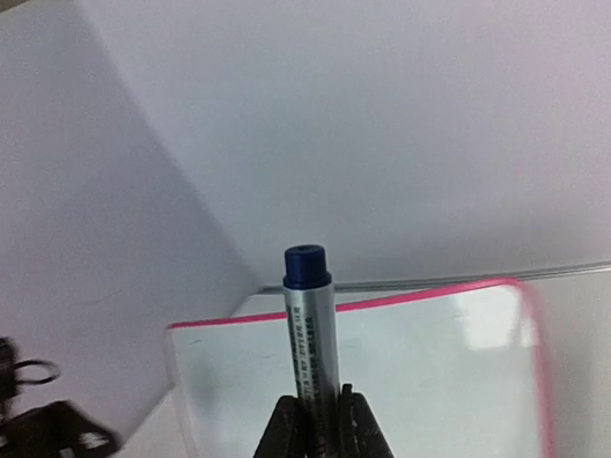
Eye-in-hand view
Which is the more distant of the point at (256, 386) and the point at (306, 331)? Answer: The point at (256, 386).
Quick check: how far is the point at (102, 93) from the point at (595, 429)? (in m) Answer: 1.098m.
Which is the closer of the two, the point at (102, 93) or the point at (595, 429)? Answer: The point at (595, 429).
Can you tell me which is farther away, the point at (164, 79) or the point at (171, 340)? Answer: The point at (164, 79).
Where along the depth axis is the point at (245, 322), counting from the camera? (in m) Answer: 0.368m.
What's the as-the-crow-flies distance from the point at (245, 322) to the point at (164, 79)? (in m) Answer: 0.651m.
Measure the point at (256, 386) to the point at (171, 340), straight line. (in m) Answer: 0.127m.
